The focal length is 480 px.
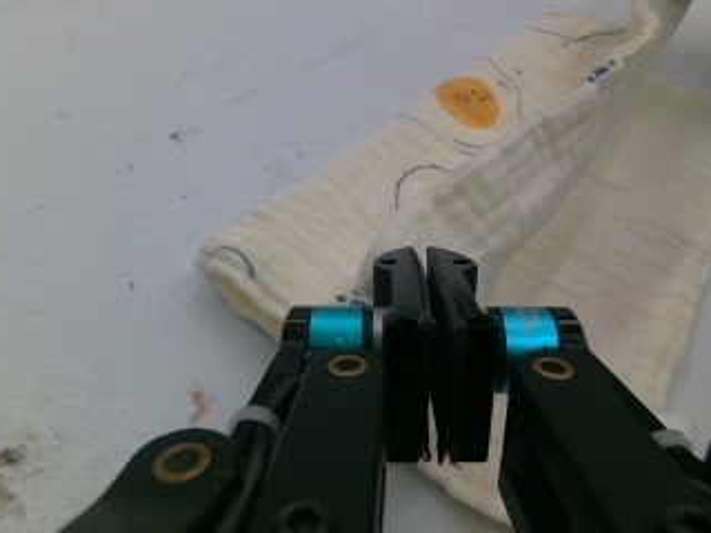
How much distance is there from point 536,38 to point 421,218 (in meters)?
0.24

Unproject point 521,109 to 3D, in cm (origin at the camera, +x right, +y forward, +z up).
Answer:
(9.3, 26.6, 8.8)

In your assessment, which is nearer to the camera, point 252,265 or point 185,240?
point 252,265

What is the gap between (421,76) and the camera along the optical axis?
0.28 meters

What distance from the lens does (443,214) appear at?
6.40 inches

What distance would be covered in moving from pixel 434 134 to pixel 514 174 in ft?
0.26

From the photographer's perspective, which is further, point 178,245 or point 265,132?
point 265,132

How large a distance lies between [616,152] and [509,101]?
6.4 cm

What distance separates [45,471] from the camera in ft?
0.43

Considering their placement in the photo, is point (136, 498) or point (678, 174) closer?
point (136, 498)

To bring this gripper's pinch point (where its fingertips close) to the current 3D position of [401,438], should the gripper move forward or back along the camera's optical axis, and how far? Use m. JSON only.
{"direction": "back", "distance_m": 0.032}

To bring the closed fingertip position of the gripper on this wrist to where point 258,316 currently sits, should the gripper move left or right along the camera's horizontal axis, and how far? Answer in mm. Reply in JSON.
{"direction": "left", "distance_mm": 46}

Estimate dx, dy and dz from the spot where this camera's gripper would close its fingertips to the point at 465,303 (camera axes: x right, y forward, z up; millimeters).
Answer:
(6, -28, 1)

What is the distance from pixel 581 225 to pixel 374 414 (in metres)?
0.18

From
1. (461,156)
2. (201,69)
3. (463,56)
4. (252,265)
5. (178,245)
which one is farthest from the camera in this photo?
(463,56)

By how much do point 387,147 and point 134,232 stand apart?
11.8 centimetres

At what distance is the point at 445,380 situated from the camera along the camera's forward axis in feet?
0.28

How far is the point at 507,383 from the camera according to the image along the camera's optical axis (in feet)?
0.26

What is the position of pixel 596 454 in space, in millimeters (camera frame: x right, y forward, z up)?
(28, 54, -21)

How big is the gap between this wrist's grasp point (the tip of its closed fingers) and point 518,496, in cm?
5.1

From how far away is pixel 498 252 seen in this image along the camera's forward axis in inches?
6.71

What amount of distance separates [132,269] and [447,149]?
152 millimetres

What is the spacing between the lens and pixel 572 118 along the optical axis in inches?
7.43

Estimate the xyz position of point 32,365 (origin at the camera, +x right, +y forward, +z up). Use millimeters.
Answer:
(-100, 152, -31)

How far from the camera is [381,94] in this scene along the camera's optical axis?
26.8cm

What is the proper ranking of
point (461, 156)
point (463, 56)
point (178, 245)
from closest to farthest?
point (178, 245) → point (461, 156) → point (463, 56)

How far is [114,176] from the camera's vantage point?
0.21 metres
